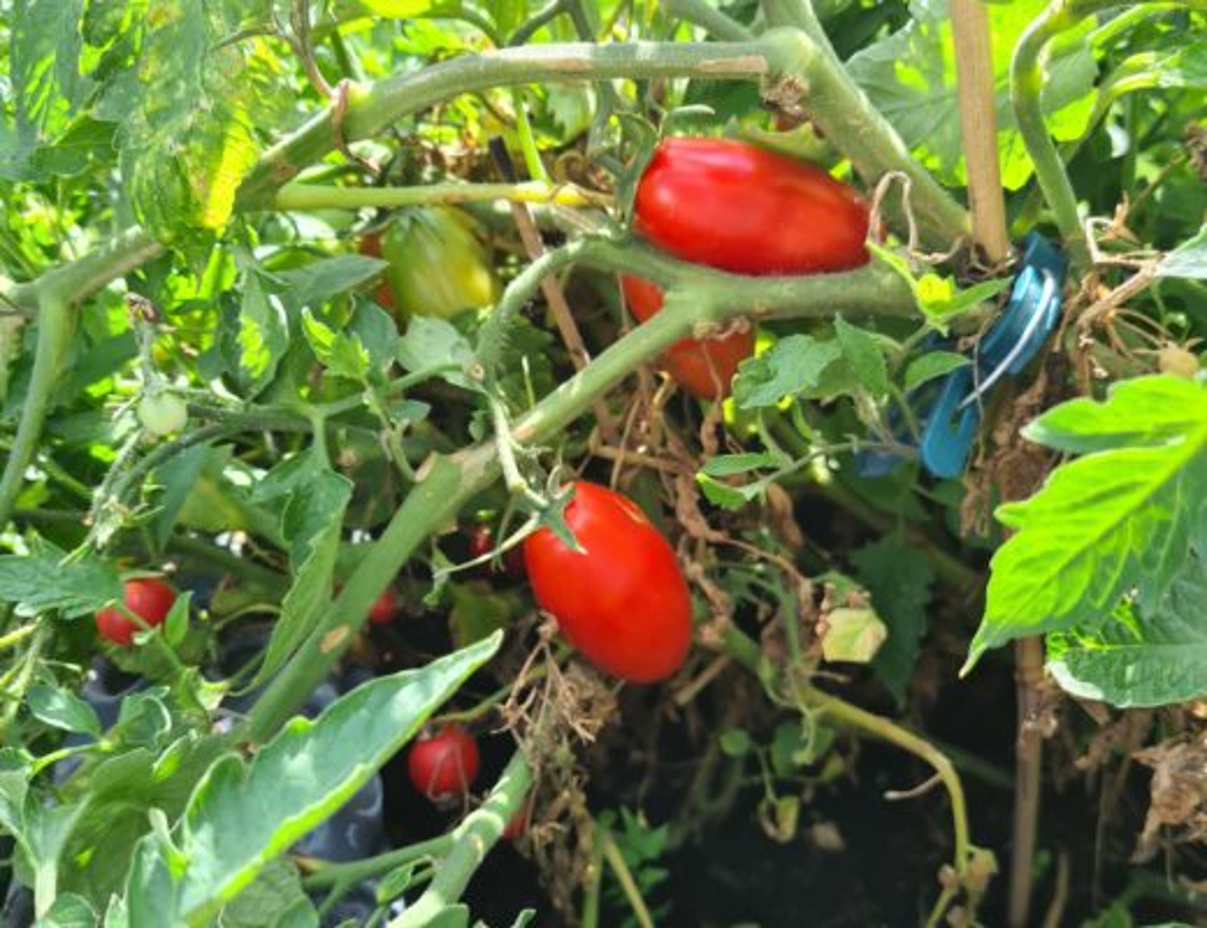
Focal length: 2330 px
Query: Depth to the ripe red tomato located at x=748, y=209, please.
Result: The distance from the camera to the ripe red tomato located at x=748, y=209 is 63.9 centimeters.
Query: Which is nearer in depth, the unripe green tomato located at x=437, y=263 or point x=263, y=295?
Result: In the comparison between the unripe green tomato located at x=437, y=263 and point x=263, y=295, the closer to the camera is point x=263, y=295.
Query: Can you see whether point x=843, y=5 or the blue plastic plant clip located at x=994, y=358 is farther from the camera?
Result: Between point x=843, y=5 and the blue plastic plant clip located at x=994, y=358, the one lying at greater depth is point x=843, y=5.
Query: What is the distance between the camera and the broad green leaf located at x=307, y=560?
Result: The photo places the broad green leaf located at x=307, y=560 at a depth of 56.8 centimeters.
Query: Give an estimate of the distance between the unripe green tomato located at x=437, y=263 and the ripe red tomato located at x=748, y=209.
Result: The segment joining the unripe green tomato located at x=437, y=263 and the ripe red tomato located at x=748, y=209 has a length of 12.2 centimeters.
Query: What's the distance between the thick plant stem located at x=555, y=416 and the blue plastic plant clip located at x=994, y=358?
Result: The real-world distance between the thick plant stem located at x=555, y=416 and the blue plastic plant clip located at x=994, y=358 is approximately 11.6 centimeters.
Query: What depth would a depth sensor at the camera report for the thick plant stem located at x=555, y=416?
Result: From the viewpoint of this photo, the thick plant stem located at x=555, y=416 is 61.7 centimeters away.
